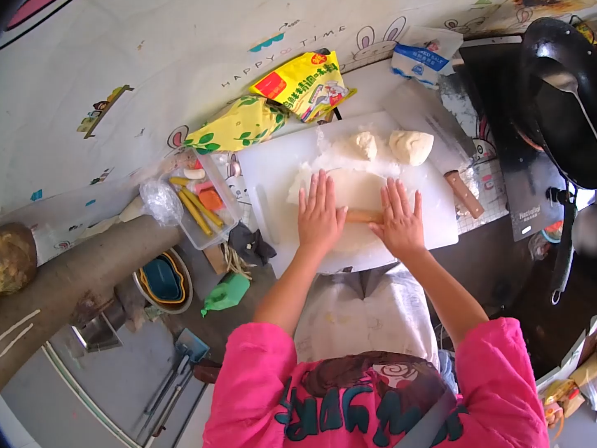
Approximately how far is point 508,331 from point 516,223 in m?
0.28

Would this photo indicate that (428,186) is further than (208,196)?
No

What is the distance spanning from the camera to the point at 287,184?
0.54 metres

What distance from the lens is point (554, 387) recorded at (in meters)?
0.53

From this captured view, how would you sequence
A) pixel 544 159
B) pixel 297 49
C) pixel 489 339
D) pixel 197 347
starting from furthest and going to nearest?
pixel 197 347
pixel 544 159
pixel 297 49
pixel 489 339

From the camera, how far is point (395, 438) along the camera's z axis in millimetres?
180

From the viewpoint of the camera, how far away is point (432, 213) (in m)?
0.49

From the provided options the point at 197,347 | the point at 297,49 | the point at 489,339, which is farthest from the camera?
the point at 197,347

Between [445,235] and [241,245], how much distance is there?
465mm

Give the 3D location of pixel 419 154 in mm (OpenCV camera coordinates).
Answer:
(226, -135, 431)

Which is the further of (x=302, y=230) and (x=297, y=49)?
(x=302, y=230)

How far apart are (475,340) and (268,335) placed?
0.912 feet

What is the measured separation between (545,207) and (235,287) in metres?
1.28

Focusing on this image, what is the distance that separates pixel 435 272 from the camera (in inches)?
14.92

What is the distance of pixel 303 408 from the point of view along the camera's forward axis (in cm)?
24.4

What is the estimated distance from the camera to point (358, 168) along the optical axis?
0.50 meters

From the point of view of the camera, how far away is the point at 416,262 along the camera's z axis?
16.31 inches

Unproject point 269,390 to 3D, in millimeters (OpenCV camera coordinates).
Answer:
(-39, 184, 239)

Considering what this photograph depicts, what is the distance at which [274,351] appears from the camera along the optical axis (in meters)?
0.29

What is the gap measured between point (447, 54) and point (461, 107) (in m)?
0.13

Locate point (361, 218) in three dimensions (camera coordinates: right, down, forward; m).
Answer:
(0.124, -0.011, 0.497)

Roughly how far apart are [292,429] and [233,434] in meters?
0.07

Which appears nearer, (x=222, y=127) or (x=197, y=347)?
(x=222, y=127)
